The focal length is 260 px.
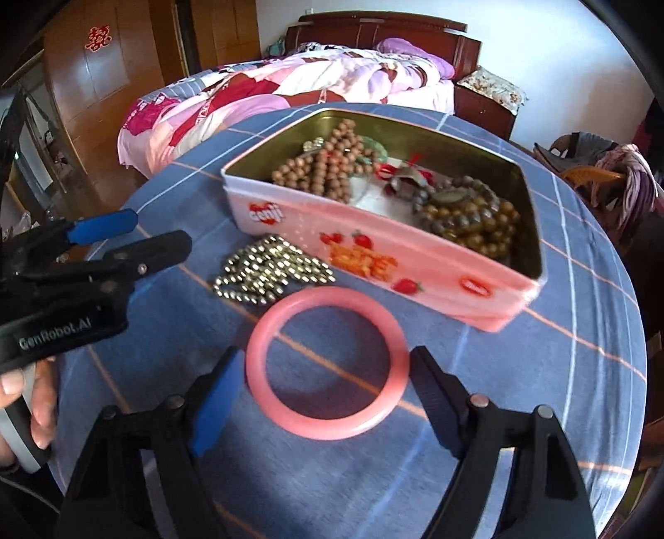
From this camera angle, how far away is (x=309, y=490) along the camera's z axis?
80 millimetres

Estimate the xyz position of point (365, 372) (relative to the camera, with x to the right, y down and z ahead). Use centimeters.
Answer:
(2.0, 4.2, 11.4)

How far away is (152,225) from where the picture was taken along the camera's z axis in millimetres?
175

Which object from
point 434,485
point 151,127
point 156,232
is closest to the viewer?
point 434,485

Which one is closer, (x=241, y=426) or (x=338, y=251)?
(x=241, y=426)

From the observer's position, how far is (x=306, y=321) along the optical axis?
0.131 meters

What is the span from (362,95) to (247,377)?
0.844 meters

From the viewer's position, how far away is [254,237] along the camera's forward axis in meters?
0.167

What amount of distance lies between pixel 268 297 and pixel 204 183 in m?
0.149

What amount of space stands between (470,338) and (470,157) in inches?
6.30

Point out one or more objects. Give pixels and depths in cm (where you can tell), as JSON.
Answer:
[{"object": "tin", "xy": [374, 253], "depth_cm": 12.4}, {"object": "pink bangle", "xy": [326, 363]}]

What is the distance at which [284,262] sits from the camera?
0.467 feet

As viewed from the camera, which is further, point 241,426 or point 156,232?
point 156,232

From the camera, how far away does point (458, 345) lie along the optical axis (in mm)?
118

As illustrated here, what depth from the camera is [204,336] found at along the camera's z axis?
4.89 inches

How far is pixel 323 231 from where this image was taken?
13.1cm

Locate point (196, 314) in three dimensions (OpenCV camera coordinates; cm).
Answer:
(-7.3, 1.8, 13.2)

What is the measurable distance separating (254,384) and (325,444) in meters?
0.041
